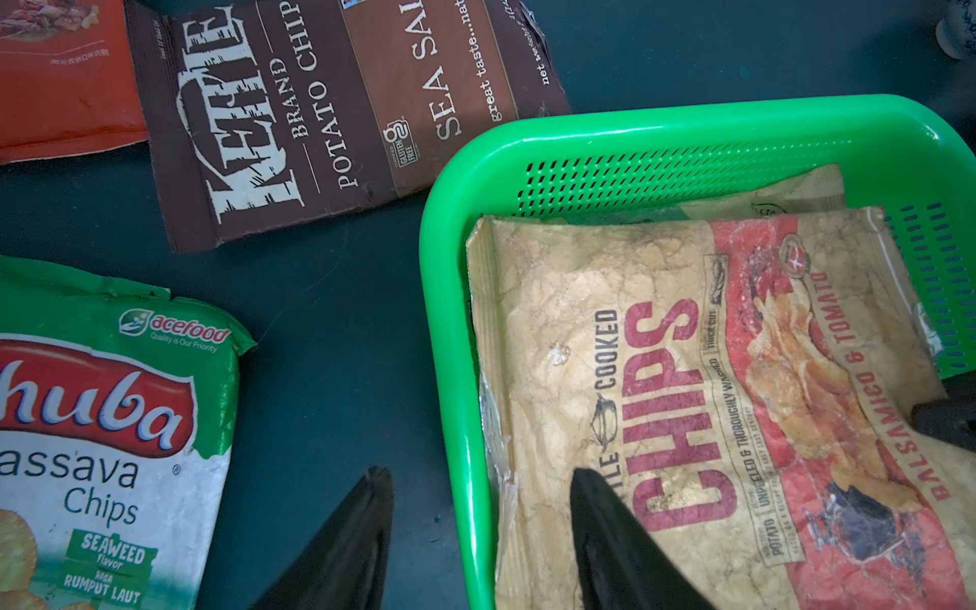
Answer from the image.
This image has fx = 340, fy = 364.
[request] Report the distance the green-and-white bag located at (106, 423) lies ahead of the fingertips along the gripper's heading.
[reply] About 8cm
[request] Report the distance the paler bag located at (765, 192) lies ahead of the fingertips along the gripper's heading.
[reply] About 21cm
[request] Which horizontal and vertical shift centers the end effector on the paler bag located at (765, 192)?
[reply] Right: 22cm, up: 4cm
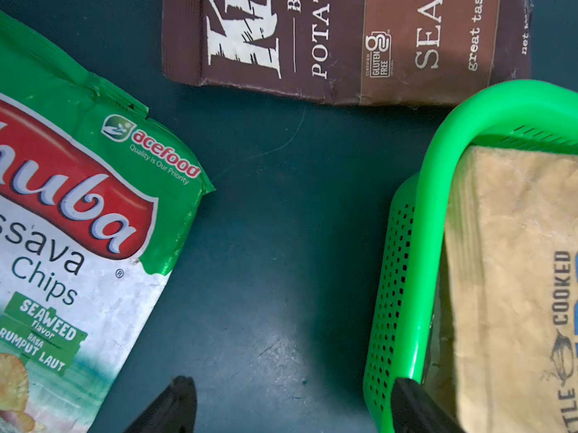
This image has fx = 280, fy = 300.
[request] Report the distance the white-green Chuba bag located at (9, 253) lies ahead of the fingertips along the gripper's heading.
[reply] About 8cm
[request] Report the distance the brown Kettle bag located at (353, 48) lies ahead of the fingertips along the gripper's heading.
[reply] About 19cm
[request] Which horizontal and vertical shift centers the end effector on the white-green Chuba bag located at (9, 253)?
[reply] Left: 17cm, up: 0cm
